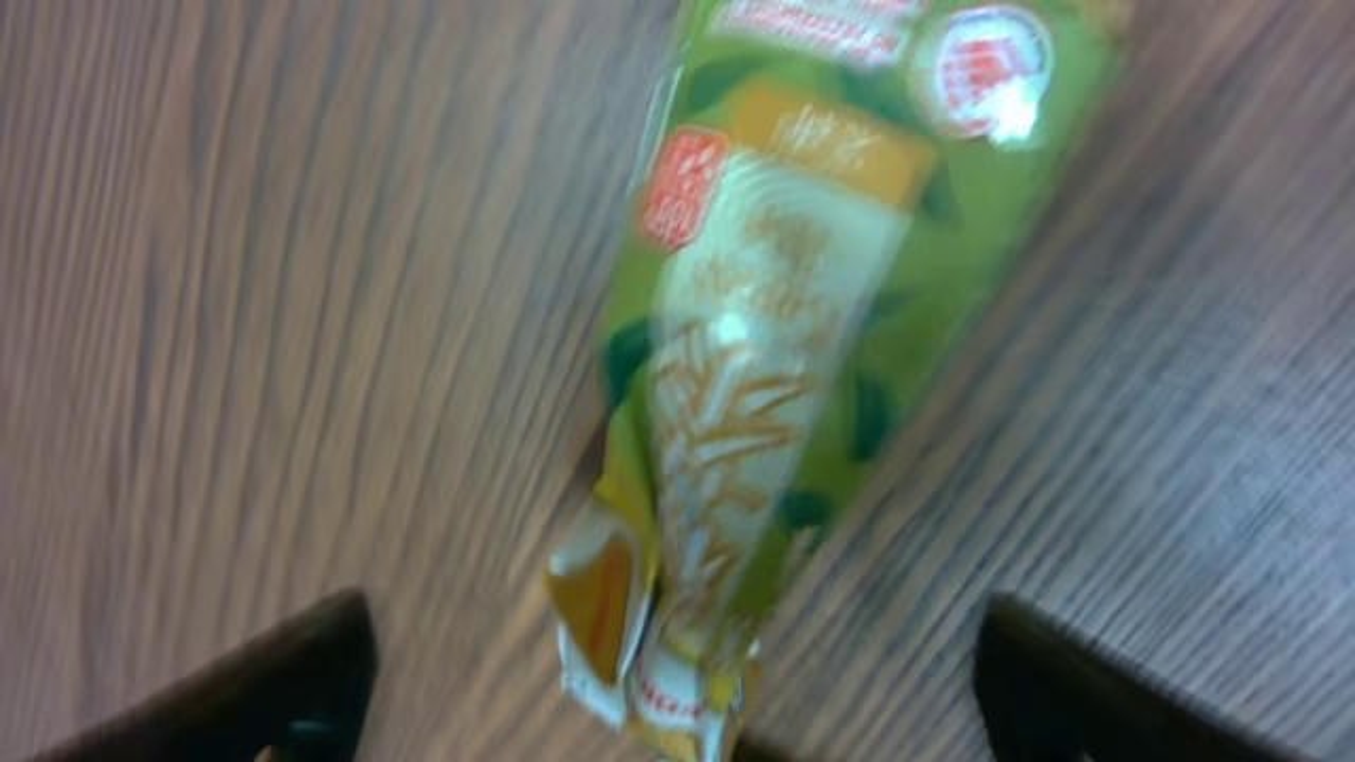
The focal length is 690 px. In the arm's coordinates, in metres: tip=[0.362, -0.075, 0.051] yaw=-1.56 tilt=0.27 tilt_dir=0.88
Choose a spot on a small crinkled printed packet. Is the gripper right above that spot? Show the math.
Small crinkled printed packet: pixel (869, 123)
Going straight down, the gripper lands at: (680, 601)
Gap right in the image ≈ 0.022 m
Gap up in the image ≈ 0.067 m
Image right, in the arm's axes = (cos(yaw), sin(yaw)) = (cos(-1.56), sin(-1.56)) = (0.011, -1.000)
Image up, in the arm's axes = (-sin(yaw), cos(yaw)) = (1.000, 0.011)
Move = gap right · image right + gap up · image up = 0.022 · (0.011, -1.000) + 0.067 · (1.000, 0.011) = (0.067, -0.021) m
Target = tip + move = (0.362, -0.075) + (0.067, -0.021) = (0.429, -0.096) m
Distance to move = √(0.067² + (-0.021)²) = 0.070 m
Lined up (within 0.02 m)? 0.070 ≥ 0.02, so no
